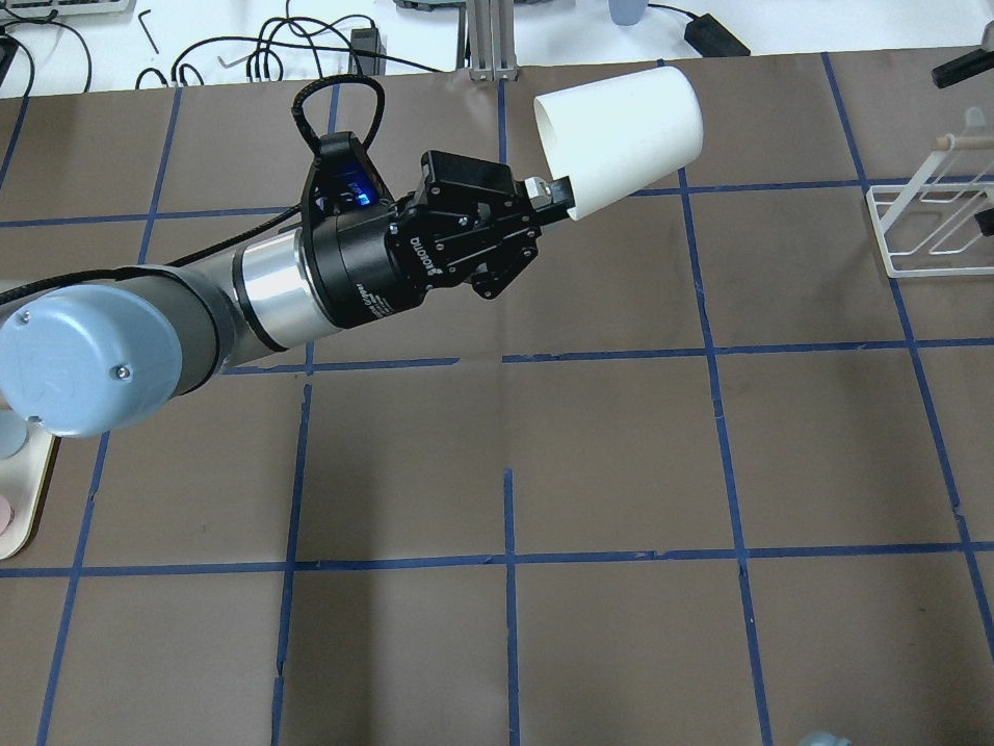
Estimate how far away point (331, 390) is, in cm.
87.8
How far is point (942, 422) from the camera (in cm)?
82.7
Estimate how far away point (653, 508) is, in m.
0.800
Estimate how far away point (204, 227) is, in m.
0.990
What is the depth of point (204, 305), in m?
0.443
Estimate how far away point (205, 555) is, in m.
0.803
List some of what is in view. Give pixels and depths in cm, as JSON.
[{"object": "blue cup on desk", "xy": [625, 10], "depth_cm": 118.0}, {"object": "black power adapter", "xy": [711, 39], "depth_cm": 115.2}, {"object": "aluminium frame post", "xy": [492, 20], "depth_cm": 97.1}]
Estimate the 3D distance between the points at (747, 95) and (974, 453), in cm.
56.2
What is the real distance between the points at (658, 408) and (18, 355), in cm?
65.3
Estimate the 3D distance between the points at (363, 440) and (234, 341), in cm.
39.0
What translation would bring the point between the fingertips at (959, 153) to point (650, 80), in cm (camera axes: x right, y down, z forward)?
-17.6, -4.1, -0.2
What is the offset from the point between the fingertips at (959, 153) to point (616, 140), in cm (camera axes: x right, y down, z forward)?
-19.7, -0.4, -0.9
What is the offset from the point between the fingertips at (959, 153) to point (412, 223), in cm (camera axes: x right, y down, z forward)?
-31.5, 3.2, 3.8
